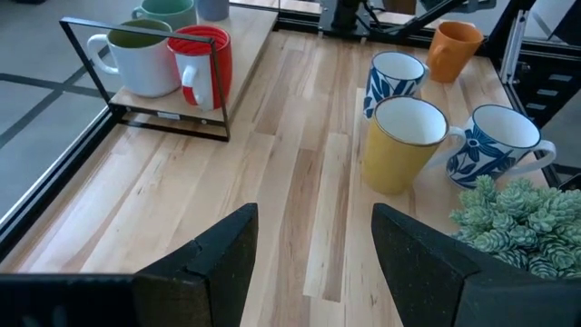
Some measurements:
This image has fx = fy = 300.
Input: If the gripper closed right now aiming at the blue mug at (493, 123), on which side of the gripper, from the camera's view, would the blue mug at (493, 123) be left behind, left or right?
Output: right
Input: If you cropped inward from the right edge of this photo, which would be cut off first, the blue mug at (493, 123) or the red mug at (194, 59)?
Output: the blue mug
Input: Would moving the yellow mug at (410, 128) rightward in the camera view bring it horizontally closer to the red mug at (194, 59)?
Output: no
